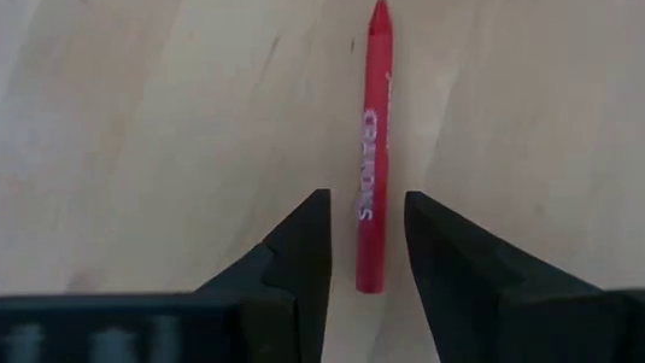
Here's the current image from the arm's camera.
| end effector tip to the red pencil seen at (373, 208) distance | 0.7 cm. |
